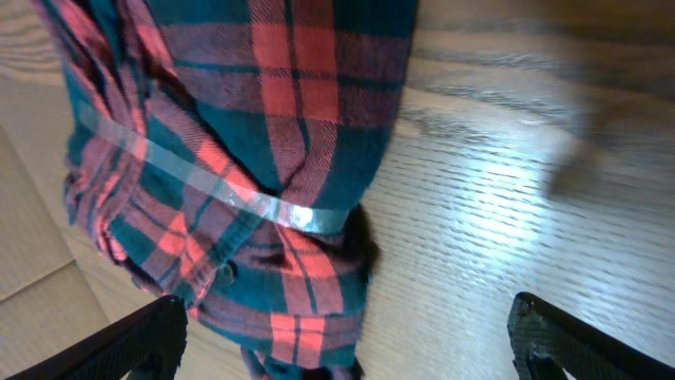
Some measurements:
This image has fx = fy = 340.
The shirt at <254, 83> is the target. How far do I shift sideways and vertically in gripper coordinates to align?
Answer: left: 0.029 m, then up: 0.053 m
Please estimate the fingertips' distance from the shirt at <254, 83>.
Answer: approx 0.080 m
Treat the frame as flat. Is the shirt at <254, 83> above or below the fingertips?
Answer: above
